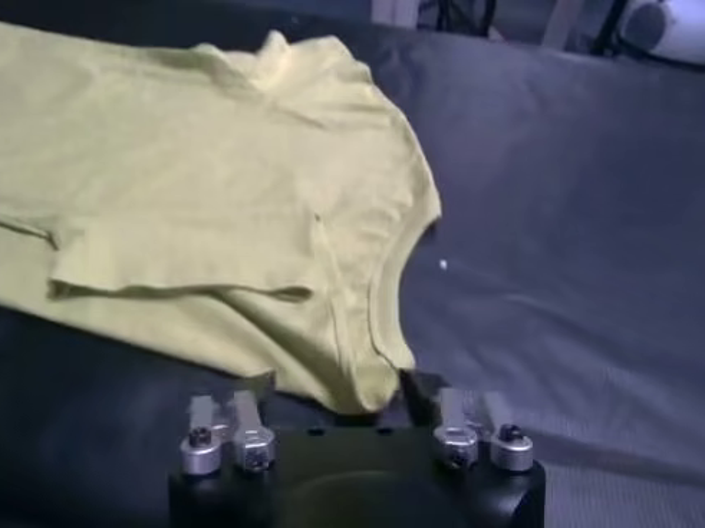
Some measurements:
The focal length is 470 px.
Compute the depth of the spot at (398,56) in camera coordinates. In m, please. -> 0.539 m
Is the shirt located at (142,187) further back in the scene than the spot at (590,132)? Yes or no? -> no
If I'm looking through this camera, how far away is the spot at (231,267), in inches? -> 11.9 in
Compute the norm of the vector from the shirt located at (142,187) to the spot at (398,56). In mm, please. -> 328 mm
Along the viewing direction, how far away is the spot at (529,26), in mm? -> 2631 mm
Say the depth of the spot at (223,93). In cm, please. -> 46.2 cm
